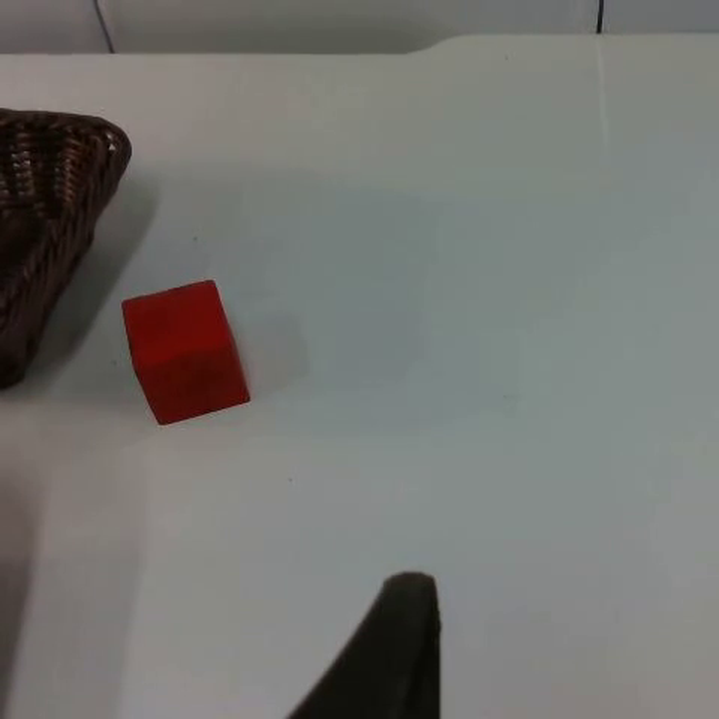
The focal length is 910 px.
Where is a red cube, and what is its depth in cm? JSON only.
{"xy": [186, 351], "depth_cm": 45.6}
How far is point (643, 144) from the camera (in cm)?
63.9
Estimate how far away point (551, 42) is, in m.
0.725
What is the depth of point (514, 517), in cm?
44.6
